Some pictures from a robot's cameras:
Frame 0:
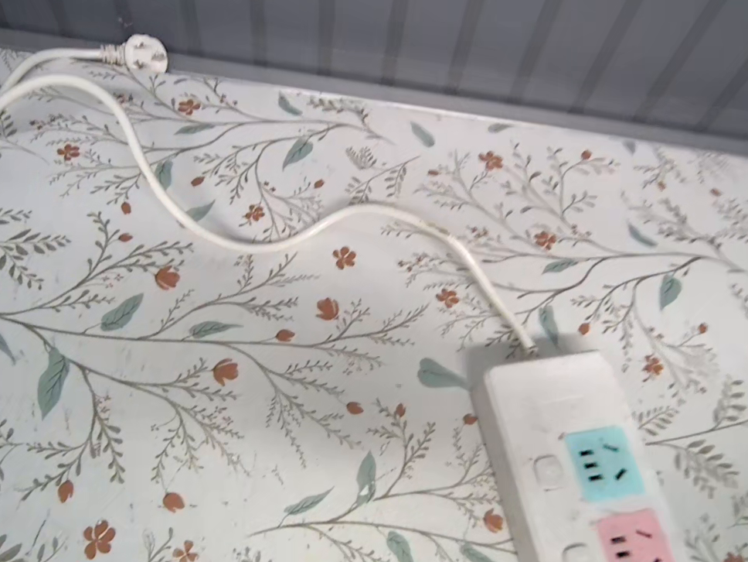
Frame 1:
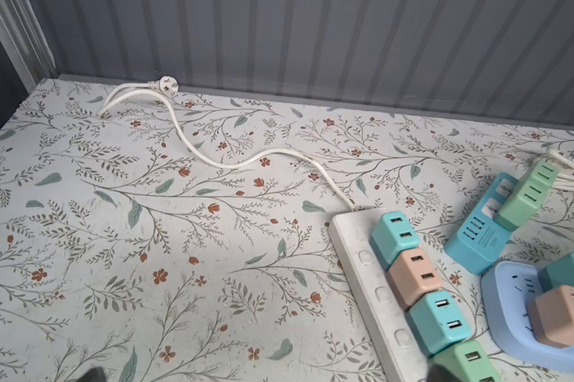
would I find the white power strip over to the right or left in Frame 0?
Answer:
Right
